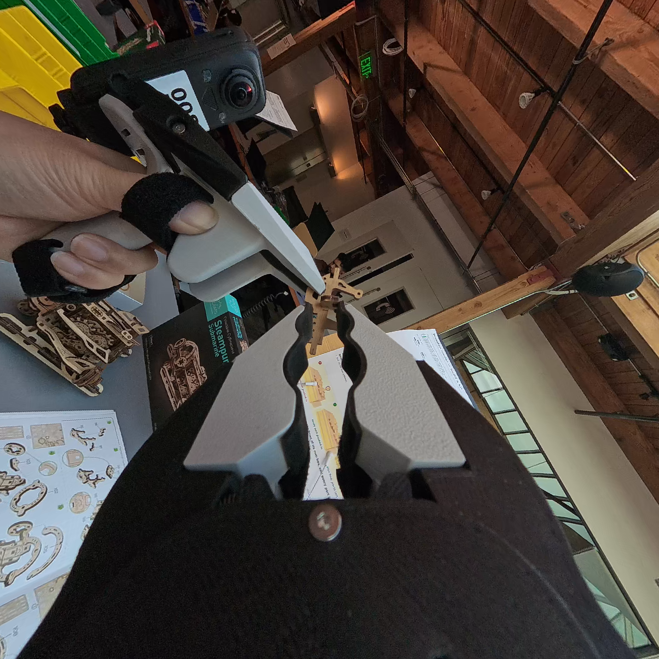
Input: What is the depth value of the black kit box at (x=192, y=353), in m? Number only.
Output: 0.432
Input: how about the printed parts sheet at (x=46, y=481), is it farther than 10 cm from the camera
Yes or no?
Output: yes
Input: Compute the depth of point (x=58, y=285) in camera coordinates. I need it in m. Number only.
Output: 0.145
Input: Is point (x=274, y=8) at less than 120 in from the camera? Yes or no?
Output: no
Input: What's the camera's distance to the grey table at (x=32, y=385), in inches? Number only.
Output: 12.0
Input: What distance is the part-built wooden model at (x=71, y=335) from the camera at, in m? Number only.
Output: 0.324
